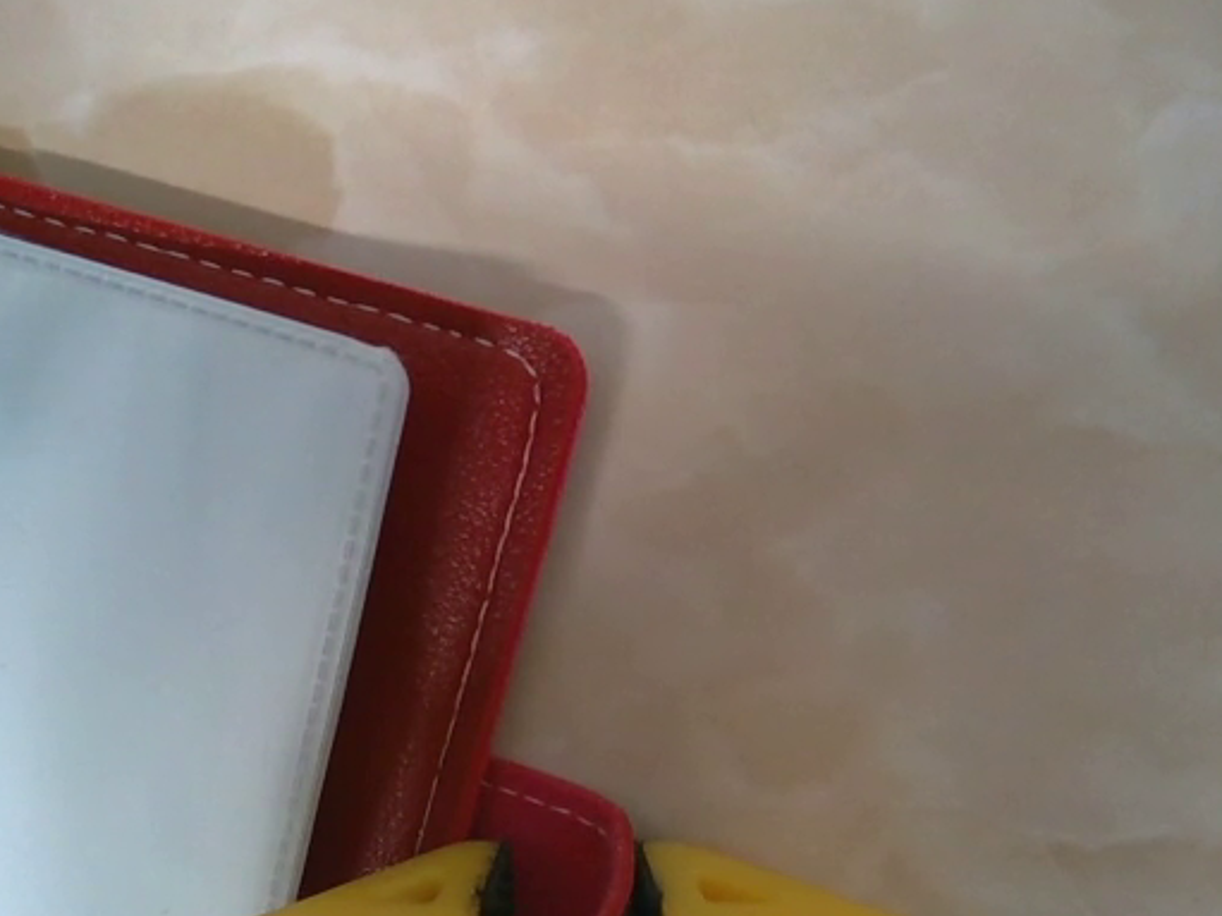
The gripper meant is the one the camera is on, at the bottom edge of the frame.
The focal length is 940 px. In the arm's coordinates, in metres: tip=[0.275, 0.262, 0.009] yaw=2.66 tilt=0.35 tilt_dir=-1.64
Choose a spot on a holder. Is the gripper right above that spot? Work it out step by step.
Holder: pixel (448, 572)
Spot straight below the gripper: (573, 887)
Gap right in the picture: about -0.010 m
Gap up in the picture: about 0.032 m
Picture right, in the arm's axes = (cos(yaw), sin(yaw)) = (cos(2.66), sin(2.66)) = (-0.886, 0.463)
Picture up, in the arm's axes = (-sin(yaw), cos(yaw)) = (-0.463, -0.886)
Move = gap right * picture right + gap up * picture up = -0.010 * (-0.886, 0.463) + 0.032 * (-0.463, -0.886) = (-0.006, -0.033) m
Goal = tip + move = (0.275, 0.262) + (-0.006, -0.033) = (0.269, 0.229) m
Length of the move = sqrt((-0.006)^2 + (-0.033)^2) = 0.034 m
Lined up (within 0.02 m)? 0.034 >= 0.02, so no
